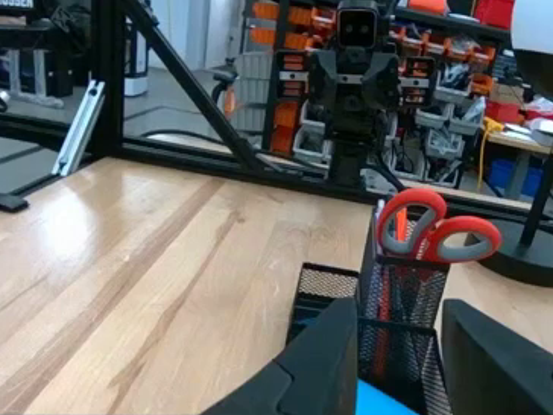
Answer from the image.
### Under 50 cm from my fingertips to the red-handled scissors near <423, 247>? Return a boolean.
true

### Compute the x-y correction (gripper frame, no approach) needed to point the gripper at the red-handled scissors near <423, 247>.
3.9 cm right, then 6.7 cm down

